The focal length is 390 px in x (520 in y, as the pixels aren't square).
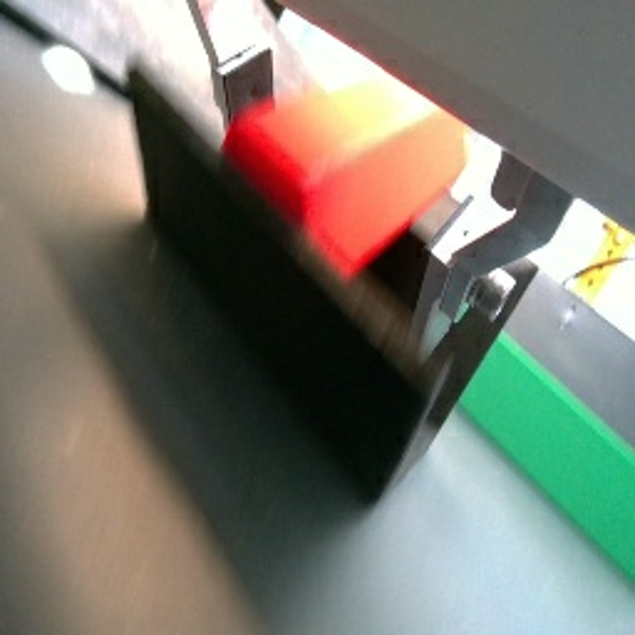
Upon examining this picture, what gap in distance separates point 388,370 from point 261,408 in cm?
4.0

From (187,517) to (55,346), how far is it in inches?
1.43

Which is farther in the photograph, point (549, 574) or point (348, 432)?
point (549, 574)

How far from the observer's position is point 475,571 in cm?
11.8

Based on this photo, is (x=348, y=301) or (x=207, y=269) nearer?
(x=348, y=301)

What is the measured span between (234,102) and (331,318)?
0.085 meters

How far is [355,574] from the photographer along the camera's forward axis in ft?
0.272

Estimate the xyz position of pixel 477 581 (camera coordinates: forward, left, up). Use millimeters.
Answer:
(115, -50, -60)

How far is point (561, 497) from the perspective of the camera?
0.258m

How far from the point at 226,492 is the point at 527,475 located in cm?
25.9

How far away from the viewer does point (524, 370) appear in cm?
26.7

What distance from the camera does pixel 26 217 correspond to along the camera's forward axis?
98 millimetres

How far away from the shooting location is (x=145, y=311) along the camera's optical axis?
103 millimetres

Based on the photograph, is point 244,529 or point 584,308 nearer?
point 244,529

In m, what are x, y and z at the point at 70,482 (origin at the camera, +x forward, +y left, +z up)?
(0.057, 0.035, -0.018)

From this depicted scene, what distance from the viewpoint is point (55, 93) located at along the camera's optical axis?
191mm

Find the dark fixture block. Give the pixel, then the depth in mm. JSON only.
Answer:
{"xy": [261, 311], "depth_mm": 112}

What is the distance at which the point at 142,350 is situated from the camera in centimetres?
9.0
